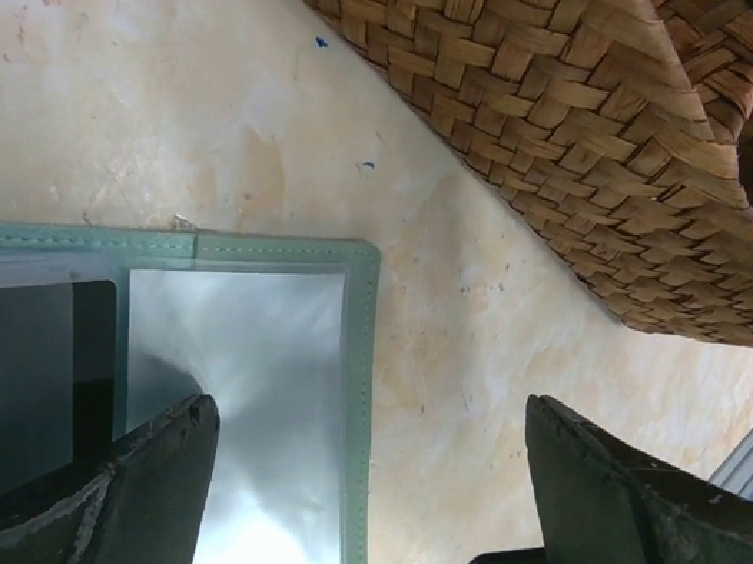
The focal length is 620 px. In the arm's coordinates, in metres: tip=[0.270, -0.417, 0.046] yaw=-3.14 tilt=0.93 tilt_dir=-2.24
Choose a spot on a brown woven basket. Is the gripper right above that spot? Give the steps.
Brown woven basket: at (676, 118)
Going straight down, the gripper lands at: (296, 382)
Offset right in the picture ≈ 0.050 m
Offset up in the picture ≈ 0.068 m
Picture right, in the arm's axes = (cos(yaw), sin(yaw)) = (cos(-3.14), sin(-3.14)) = (-1.000, -0.002)
Picture up, in the arm's axes = (-sin(yaw), cos(yaw)) = (0.002, -1.000)
Move = offset right · picture right + offset up · picture up = 0.050 · (-1.000, -0.002) + 0.068 · (0.002, -1.000) = (-0.050, -0.068) m
Goal = tip + move = (0.270, -0.417) + (-0.050, -0.068) = (0.220, -0.485) m
Distance to move = √((-0.050)² + (-0.068)²) = 0.084 m
Lined up (within 0.02 m)? 0.084 ≥ 0.02, so no
